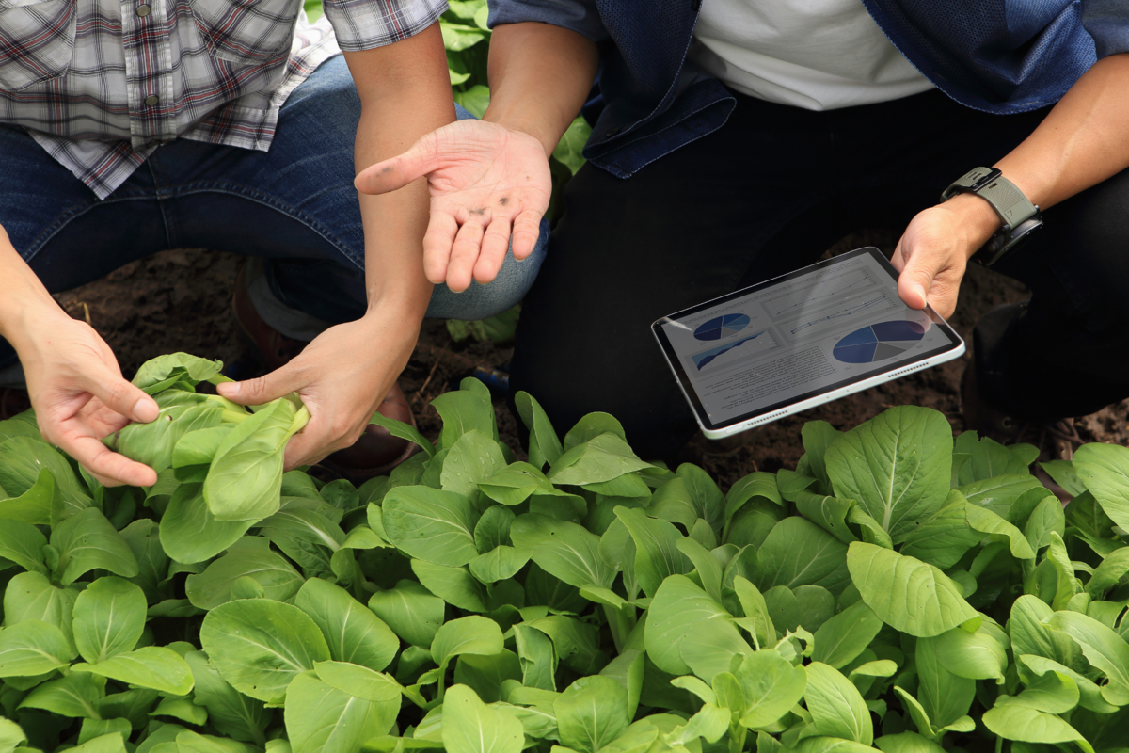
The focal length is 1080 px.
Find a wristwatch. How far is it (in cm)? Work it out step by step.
Position in the image: (1004, 207)
Opposite edges: (973, 168), (1018, 247)
Size in pixels = sqrt((1018 - 973)^2 + (247 - 168)^2) = 91 px
Real size: about 7.2 cm
Depth = focal length * real size / size in pixels = 1080 * 7.2 / 91 = 85.5 cm
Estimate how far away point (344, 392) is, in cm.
80.0
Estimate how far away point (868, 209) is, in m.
1.002
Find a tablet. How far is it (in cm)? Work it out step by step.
Position in the image: (798, 341)
Opposite edges: (674, 371), (933, 312)
Size in pixels = sqrt((933 - 674)^2 + (371 - 312)^2) = 266 px
Real size: about 21.2 cm
Depth = focal length * real size / size in pixels = 1080 * 21.2 / 266 = 86.1 cm
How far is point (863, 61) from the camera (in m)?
0.931
